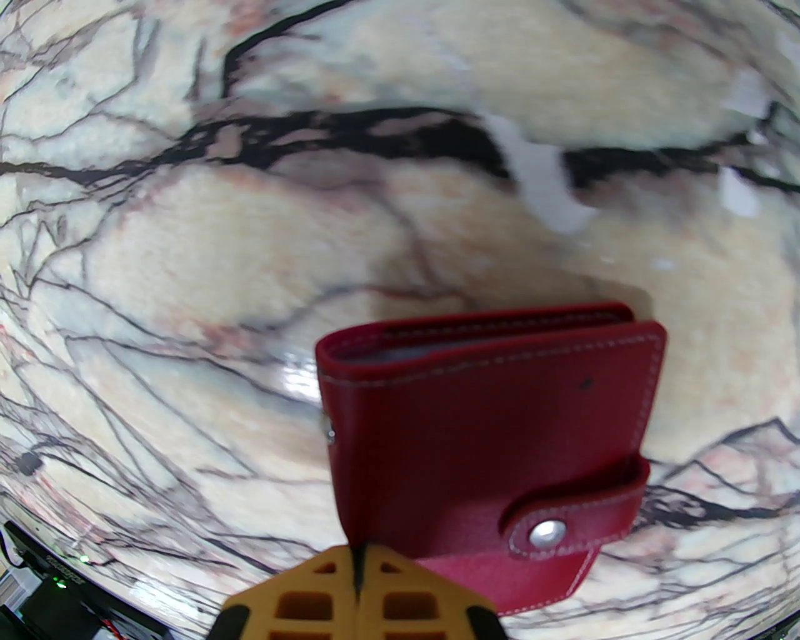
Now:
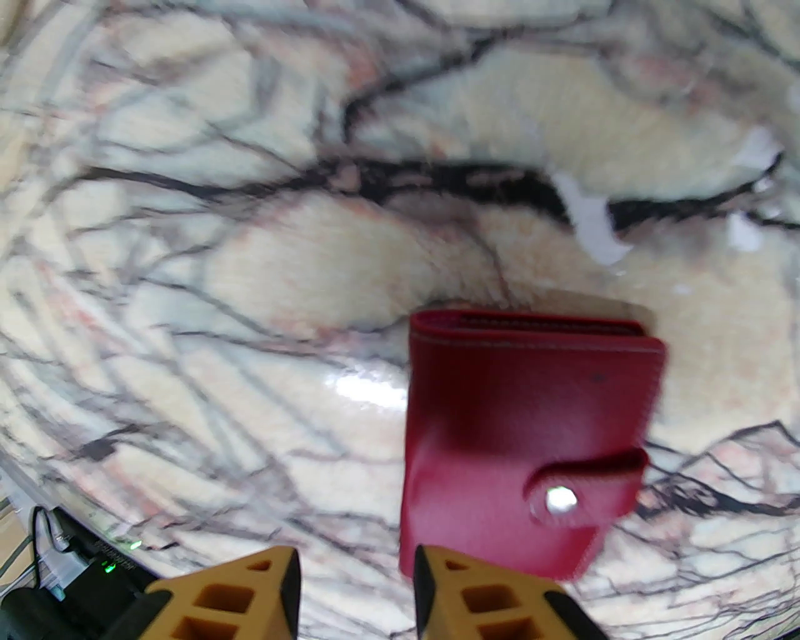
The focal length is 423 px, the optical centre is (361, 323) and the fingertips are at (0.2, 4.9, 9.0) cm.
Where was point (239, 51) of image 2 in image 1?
[120, 15]
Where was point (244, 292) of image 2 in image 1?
[127, 288]
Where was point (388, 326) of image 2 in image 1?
[283, 322]
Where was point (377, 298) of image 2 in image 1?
[268, 288]
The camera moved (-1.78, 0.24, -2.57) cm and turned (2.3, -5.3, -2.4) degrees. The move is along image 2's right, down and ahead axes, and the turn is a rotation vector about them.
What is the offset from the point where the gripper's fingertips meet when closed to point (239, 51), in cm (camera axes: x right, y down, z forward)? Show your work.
Same point in image 1: (120, 15)
Lens distortion: too large to triangulate
Depth ≈ 11.6 cm
Right of the camera ≈ -4.2 cm
Down from the camera ≈ -9.3 cm
From the fingertips = (right, down, depth) − fingertips = (-4.2, -9.3, 11.6) − (0.2, 4.9, 9.0) = (-4.4, -14.2, 2.6) cm
Is that point where the fingertips would close? no
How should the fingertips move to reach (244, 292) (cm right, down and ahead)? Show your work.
Same point in image 1: (127, 288)
Lens distortion: too large to triangulate
Depth ≈ 14.1 cm
Right of the camera = (x − centre x) × depth ÷ focal length = (244 − 361) × 14.1 ÷ 423 = -3.9 cm
Down from the camera = (y − centre y) × depth ÷ focal length = (292 − 323) × 14.1 ÷ 423 = -1.0 cm
From the fingertips = (right, down, depth) − fingertips = (-3.9, -1.0, 14.1) − (0.2, 4.9, 9.0) = (-4.1, -5.9, 5.1) cm
Is that point where the fingertips would close? no
